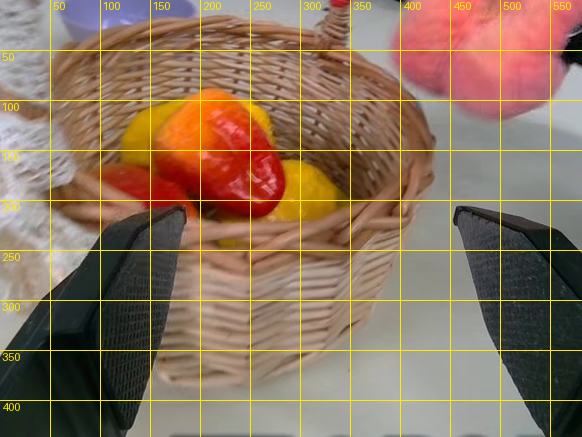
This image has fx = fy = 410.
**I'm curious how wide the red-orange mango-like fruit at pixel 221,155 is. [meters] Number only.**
0.069

